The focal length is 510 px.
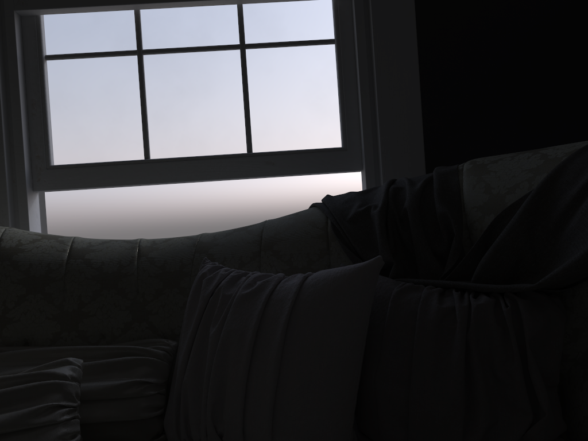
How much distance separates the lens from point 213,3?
6.83 feet

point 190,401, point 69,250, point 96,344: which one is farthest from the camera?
point 69,250

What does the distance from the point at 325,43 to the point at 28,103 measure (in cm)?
125

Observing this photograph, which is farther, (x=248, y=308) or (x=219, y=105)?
(x=219, y=105)

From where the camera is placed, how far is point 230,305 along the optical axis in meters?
1.22

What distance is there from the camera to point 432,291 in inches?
47.2

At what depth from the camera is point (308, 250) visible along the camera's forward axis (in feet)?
4.90

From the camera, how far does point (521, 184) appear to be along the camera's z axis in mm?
1276

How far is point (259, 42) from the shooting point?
2.14 m

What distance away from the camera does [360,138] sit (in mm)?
2124

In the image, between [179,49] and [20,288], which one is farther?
[179,49]

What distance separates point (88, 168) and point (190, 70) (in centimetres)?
59

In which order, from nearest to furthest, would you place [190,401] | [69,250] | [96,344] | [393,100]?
[190,401]
[96,344]
[69,250]
[393,100]

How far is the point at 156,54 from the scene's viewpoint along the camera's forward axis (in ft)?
6.98

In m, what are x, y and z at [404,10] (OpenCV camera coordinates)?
(0.44, -0.89, 2.05)

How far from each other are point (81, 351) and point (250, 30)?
1455mm

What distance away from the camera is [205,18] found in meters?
2.13

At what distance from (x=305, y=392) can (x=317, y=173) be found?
121 cm

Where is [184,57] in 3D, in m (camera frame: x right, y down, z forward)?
(-0.46, -0.73, 2.13)

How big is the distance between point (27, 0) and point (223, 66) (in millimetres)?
808

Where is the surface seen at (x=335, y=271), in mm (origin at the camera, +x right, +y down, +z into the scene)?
(97, 94, 1180)

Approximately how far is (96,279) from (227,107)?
3.18ft
